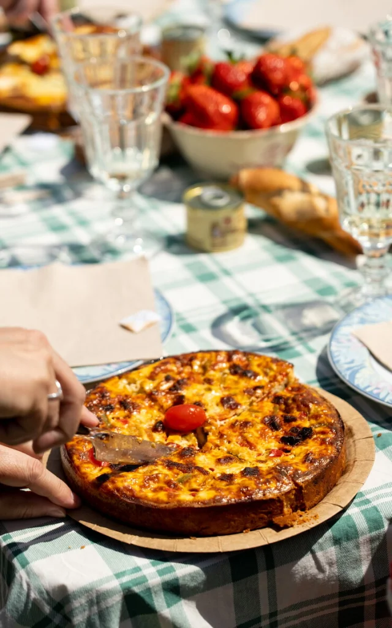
Grasp planning: width of the bowl of strawberries seen at (239, 111) in m?
Answer:
0.18
When you look at this photo, can you tell me which of the two, the white ceramic bowl seen at (235, 146) or the round cardboard plate seen at (255, 537), is positioned farther away from the camera that took it?
Answer:
white ceramic bowl
Give me the width of the baguette seen at (296, 205), please. Report lengths in m.
Answer:
0.05
Checking: how far is the bowl of strawberries seen at (239, 111) from my camera right now in m?
Answer:
1.27
The quiche tart seen at (217, 456) — how long is it in m?
Answer:
0.23
Looking at this photo, what's the depth of the baguette seen at (296, 205) in m?
Answer:
1.21
